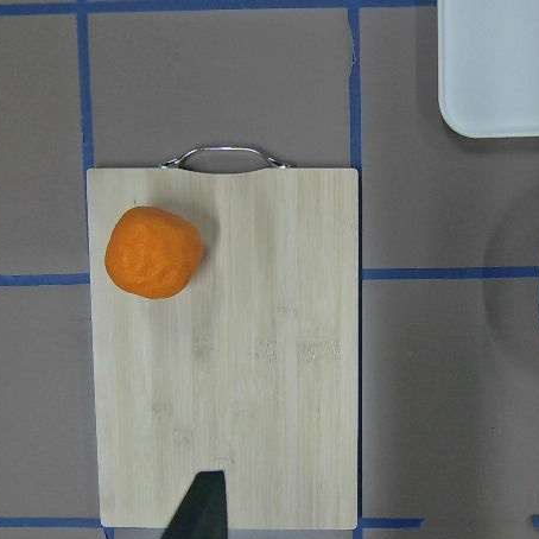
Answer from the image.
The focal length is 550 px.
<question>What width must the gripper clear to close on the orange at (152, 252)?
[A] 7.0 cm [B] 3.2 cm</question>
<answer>A</answer>
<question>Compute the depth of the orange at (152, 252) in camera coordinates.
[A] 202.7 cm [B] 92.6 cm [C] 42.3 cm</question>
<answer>C</answer>
